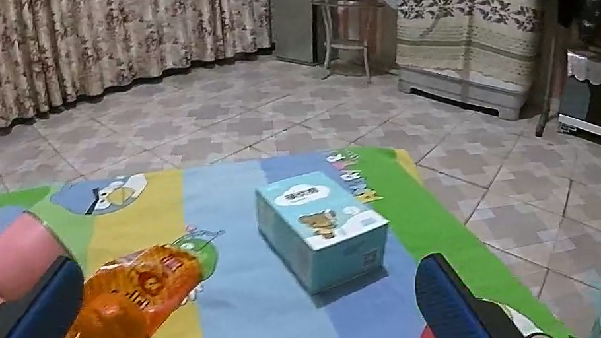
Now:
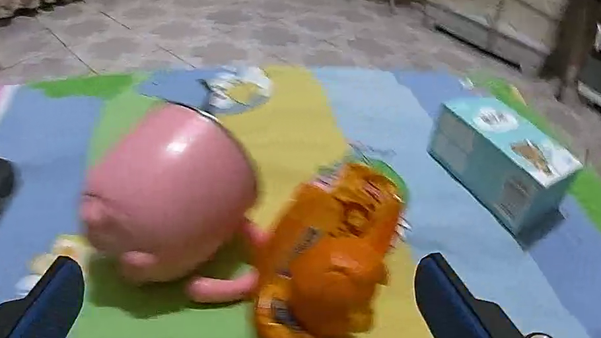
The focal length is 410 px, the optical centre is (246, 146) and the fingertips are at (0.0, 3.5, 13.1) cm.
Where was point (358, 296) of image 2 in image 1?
[108, 329]
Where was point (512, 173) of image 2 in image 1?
[296, 241]
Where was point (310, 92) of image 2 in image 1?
[171, 190]
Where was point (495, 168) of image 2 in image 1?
[288, 238]
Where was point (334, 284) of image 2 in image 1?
[91, 321]
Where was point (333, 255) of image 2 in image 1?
[96, 304]
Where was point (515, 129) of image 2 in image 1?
[319, 199]
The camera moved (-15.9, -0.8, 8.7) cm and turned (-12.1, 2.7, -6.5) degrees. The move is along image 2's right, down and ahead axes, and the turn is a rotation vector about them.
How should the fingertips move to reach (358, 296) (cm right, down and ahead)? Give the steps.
In image 1: (108, 329)
Lens distortion: too large to triangulate
Depth by eye ~ 16.1 cm
Right of the camera ~ 4.8 cm
Down from the camera ~ 6.4 cm
Offset = (right, down, depth) - fingertips = (4.8, 6.4, 16.1) - (0.0, 3.5, 13.1) = (4.8, 2.9, 3.0) cm
Would the fingertips close on that exact spot? no
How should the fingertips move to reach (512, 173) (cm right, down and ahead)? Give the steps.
In image 1: (296, 241)
Lens distortion: too large to triangulate
Depth by eye ~ 23.1 cm
Right of the camera ~ 17.8 cm
Down from the camera ~ 1.8 cm
Offset = (right, down, depth) - fingertips = (17.8, 1.8, 23.1) - (0.0, 3.5, 13.1) = (17.8, -1.7, 10.0) cm
Would the fingertips close on that exact spot? no
